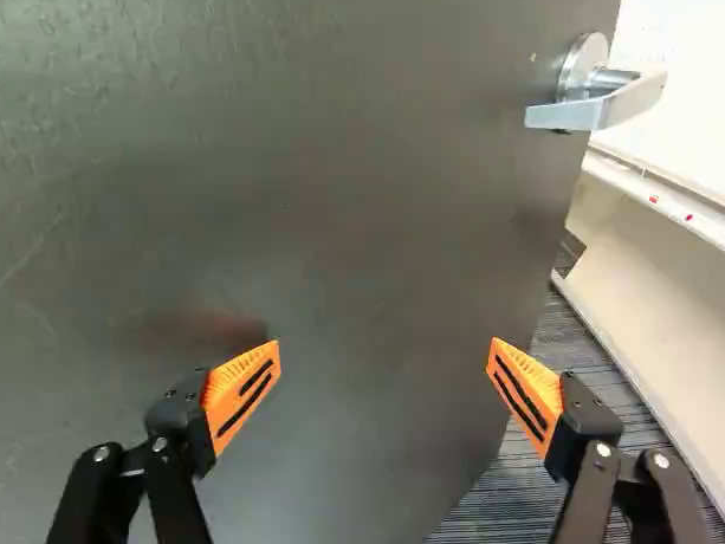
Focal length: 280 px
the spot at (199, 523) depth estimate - 8.0 cm
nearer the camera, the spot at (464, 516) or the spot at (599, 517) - the spot at (599, 517)
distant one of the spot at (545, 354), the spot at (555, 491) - the spot at (545, 354)
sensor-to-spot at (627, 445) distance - 79.8 cm
